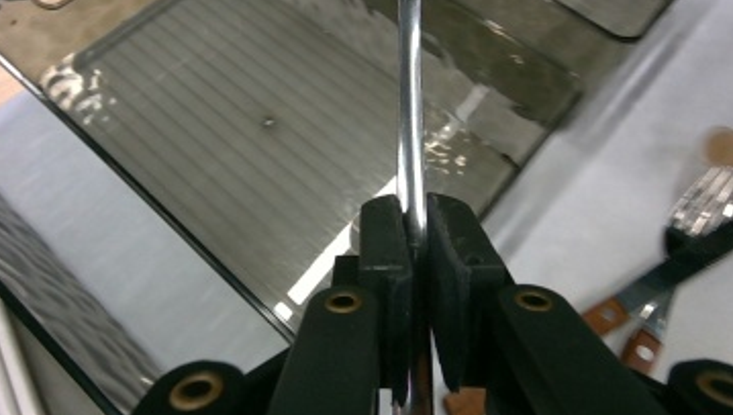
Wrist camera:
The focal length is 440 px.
Of the point at (x=262, y=119) and the spoon handle at pixel (x=409, y=127), the shallower in depth is the spoon handle at pixel (x=409, y=127).
The camera sees the point at (x=266, y=330) at a depth of 215 millimeters.
In this photo, of the point at (x=131, y=158) and the point at (x=35, y=324), the more distant one is the point at (x=131, y=158).
The scene depth at the point at (x=721, y=101) is 270 millimeters.
Depth-wise, of the point at (x=5, y=234) and the point at (x=286, y=131), the nearer is the point at (x=5, y=234).
The direct distance between the point at (x=262, y=119) and the point at (x=721, y=101) works out to 285 millimeters.
